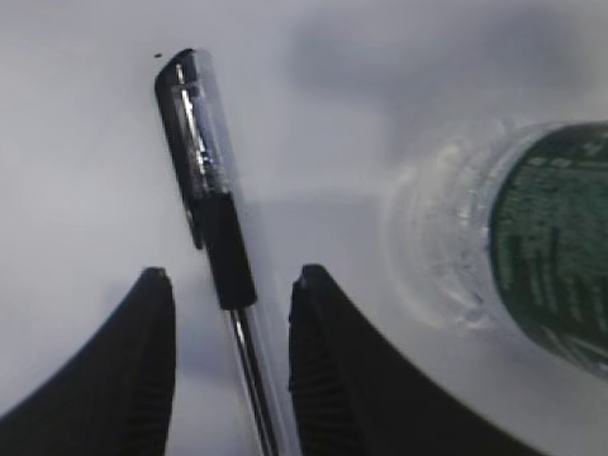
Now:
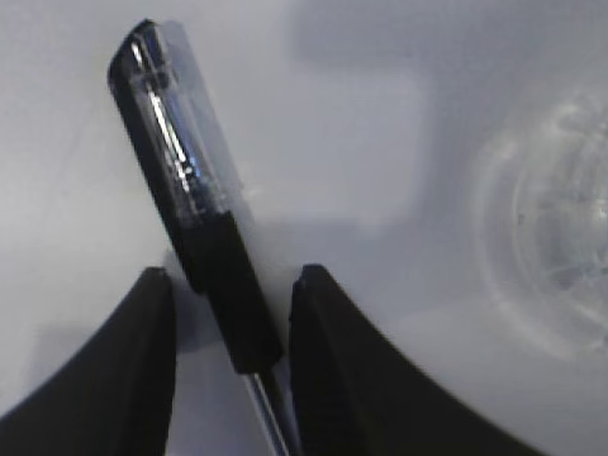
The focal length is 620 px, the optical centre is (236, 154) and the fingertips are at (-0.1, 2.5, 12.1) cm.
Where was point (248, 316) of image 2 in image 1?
[235, 269]
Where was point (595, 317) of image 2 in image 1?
[460, 299]
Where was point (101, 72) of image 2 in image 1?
[140, 84]
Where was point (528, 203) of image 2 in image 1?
[419, 213]
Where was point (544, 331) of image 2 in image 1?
[425, 307]
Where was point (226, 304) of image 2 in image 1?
[220, 258]
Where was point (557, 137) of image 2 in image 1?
[441, 168]
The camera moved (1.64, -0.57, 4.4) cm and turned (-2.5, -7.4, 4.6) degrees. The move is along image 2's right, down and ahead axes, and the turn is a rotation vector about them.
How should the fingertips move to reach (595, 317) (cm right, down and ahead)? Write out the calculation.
In image 1: (460, 299)
Lens distortion: small
With the camera's turn undone = (460, 299) rotated by (2.5, 7.4, -4.6) degrees = (564, 256)
Parallax in y = 256 - 317 = -61 px
Pixels from centre = 256 - 154 = 102 px
Depth = (focal length * move down - pixels from centre * move ahead) / parallax = (620 * (-0.57) - 102 * 4.4) / (-61) = (-353.4 - 448.8) / (-61) = -802.2 / (-61) = 13.2 cm
Right of the camera = (x - centre x) * depth / focal length = (595 - 236) * 13.2 / 620 = 7.6 cm
Down from the camera = (y - centre y) * depth / focal length = (317 - 154) * 13.2 / 620 = 3.5 cm
Offset = (right, down, depth) - fingertips = (7.6, 3.5, 13.2) - (-0.1, 2.5, 12.1) = (7.7, 1.0, 1.1) cm
Would closing now pinch that exact spot? no
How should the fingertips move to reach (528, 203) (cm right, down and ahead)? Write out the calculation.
In image 1: (419, 213)
Lens distortion: small
With the camera's turn undone = (419, 213) rotated by (2.5, 7.4, -4.6) degrees = (513, 169)
Parallax in y = 169 - 203 = -34 px
Pixels from centre = 169 - 154 = 15 px
Depth = (focal length * move down - pixels from centre * move ahead) / parallax = (620 * (-0.57) - 15 * 4.4) / (-34) = (-353.4 - 66) / (-34) = -419.4 / (-34) = 12.3 cm
Right of the camera = (x - centre x) * depth / focal length = (528 - 236) * 12.3 / 620 = 5.8 cm
Down from the camera = (y - centre y) * depth / focal length = (203 - 154) * 12.3 / 620 = 1.0 cm
Offset = (right, down, depth) - fingertips = (5.8, 1.0, 12.3) - (-0.1, 2.5, 12.1) = (5.9, -1.5, 0.2) cm
Would closing now pinch that exact spot? no
